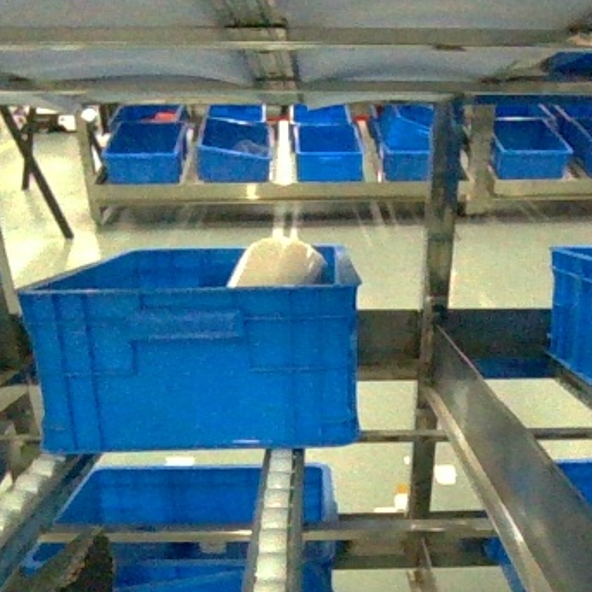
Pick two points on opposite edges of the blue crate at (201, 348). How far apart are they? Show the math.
True size ≈ 30.0 cm
Opposite edges: (35, 354), (356, 344)
Size in the image = sqrt((356 - 35)^2 + (354 - 344)^2) = 321 px
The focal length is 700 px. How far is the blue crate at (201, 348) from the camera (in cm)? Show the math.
Depth = focal length * true size / size in the image = 700 * 30.0 / 321 = 65.4 cm
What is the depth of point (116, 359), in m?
0.649
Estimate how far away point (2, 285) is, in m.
0.985
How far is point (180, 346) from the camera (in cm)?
64.8
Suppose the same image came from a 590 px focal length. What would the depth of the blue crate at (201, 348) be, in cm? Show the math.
Depth = focal length * true size / size in the image = 590 * 30.0 / 321 = 55.1 cm
